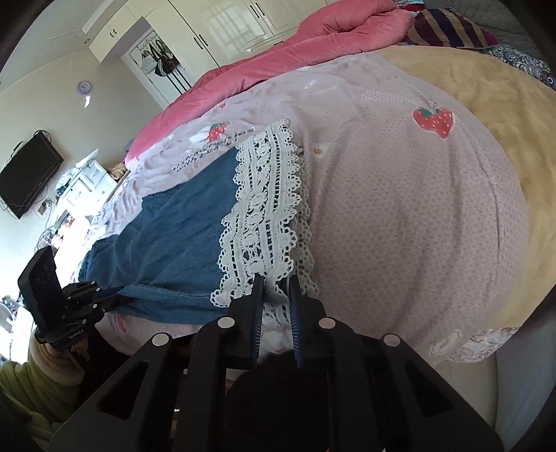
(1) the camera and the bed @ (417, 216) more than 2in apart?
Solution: Yes
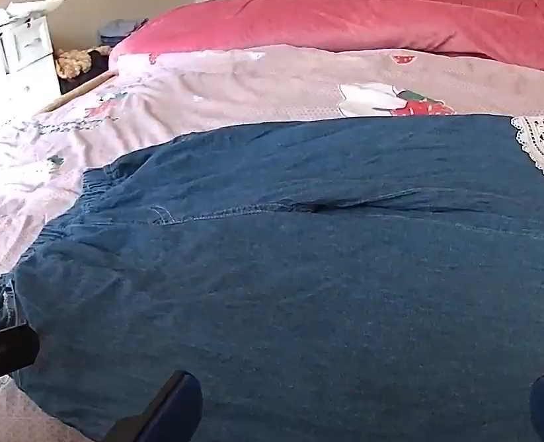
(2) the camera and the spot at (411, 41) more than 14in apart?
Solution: Yes
